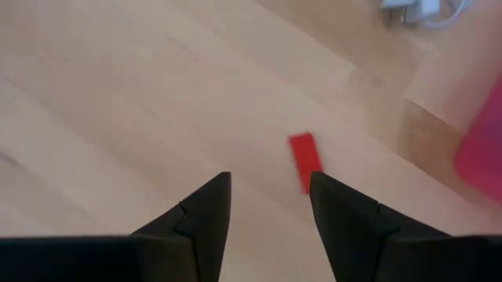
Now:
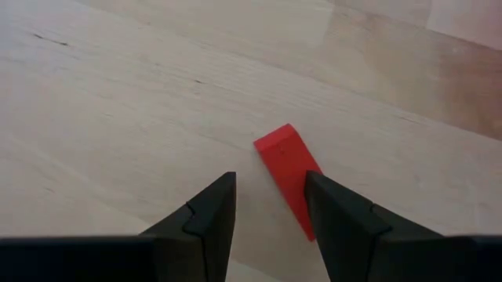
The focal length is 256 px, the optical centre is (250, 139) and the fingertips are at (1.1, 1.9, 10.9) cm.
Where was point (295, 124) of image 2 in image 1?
[315, 133]
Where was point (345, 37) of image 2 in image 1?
[357, 89]
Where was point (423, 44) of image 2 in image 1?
[399, 104]
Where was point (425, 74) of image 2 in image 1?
[394, 121]
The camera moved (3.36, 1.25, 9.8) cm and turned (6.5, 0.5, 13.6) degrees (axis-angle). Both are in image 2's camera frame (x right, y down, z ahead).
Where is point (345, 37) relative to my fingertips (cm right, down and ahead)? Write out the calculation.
In image 1: (357, 89)
Lens distortion: small
With the camera's turn undone = (357, 89) rotated by (-6.5, -0.5, -13.6) degrees = (341, 96)
Disparity in y = 96 - 37 = 59 px
Pixels from centre = 96 - 139 = -43 px
Depth = (focal length × move down - pixels from centre × move ahead) / disparity = (256 × 1.25 - (-43) × 9.8) / 59 = (320 - (-421.4)) / 59 = 741.4 / 59 = 12.6 cm
Right of the camera = (x - centre x) × depth / focal length = (345 - 250) × 12.6 / 256 = 4.7 cm
Down from the camera = (y - centre y) × depth / focal length = (37 - 139) × 12.6 / 256 = -5.0 cm
From the fingertips = (right, down, depth) - fingertips = (4.7, -5.0, 12.6) - (1.1, 1.9, 10.9) = (3.6, -6.9, 1.7) cm
Would closing now pinch that exact spot? no
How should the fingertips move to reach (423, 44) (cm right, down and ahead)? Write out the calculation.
In image 1: (399, 104)
Lens distortion: small
With the camera's turn undone = (399, 104) rotated by (-6.5, -0.5, -13.6) degrees = (385, 100)
Disparity in y = 100 - 44 = 56 px
Pixels from centre = 100 - 139 = -39 px
Depth = (focal length × move down - pixels from centre × move ahead) / disparity = (256 × 1.25 - (-39) × 9.8) / 56 = (320 - (-382.2)) / 56 = 702.2 / 56 = 12.5 cm
Right of the camera ≈ 8.6 cm
Down from the camera ≈ -4.7 cm
From the fingertips = (right, down, depth) - fingertips = (8.6, -4.7, 12.5) - (1.1, 1.9, 10.9) = (7.5, -6.6, 1.6) cm
Would closing now pinch that exact spot? no
